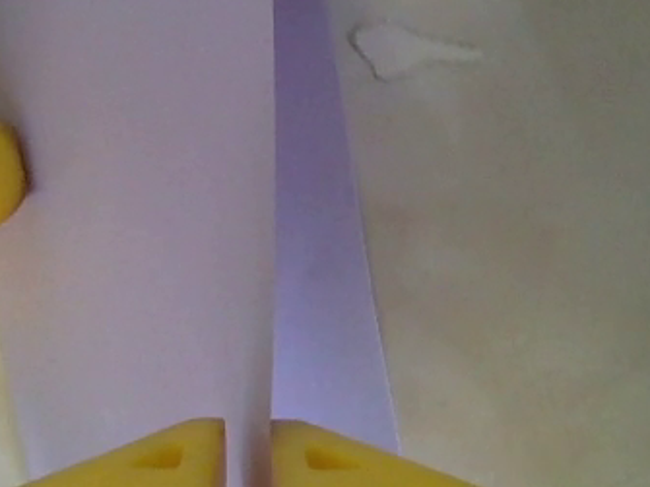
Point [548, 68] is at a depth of 8.1 cm.
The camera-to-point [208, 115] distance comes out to 10.9 cm.
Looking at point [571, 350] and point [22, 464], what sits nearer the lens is point [571, 350].
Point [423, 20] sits 8.7 cm from the camera.
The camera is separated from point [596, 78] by 7.9 cm.
